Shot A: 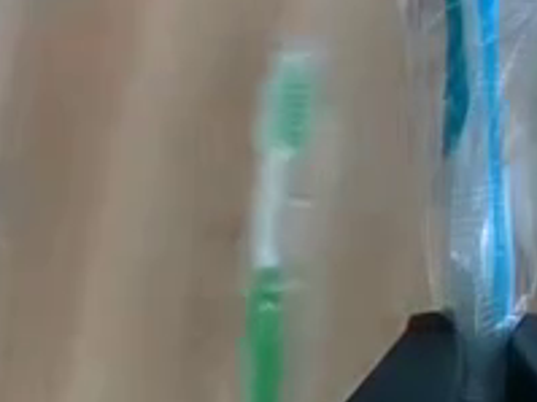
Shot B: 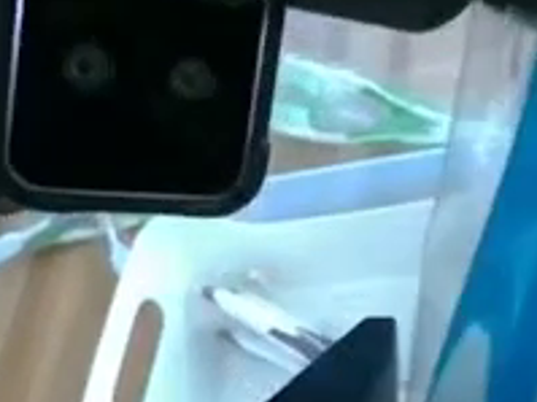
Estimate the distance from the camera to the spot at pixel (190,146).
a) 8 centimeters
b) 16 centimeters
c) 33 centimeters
b
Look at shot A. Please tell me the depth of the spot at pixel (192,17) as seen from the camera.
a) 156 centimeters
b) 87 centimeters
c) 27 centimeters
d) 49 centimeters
c
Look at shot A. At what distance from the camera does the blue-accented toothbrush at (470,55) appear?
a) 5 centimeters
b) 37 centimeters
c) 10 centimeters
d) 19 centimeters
c
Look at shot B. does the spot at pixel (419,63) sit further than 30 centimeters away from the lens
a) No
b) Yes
b
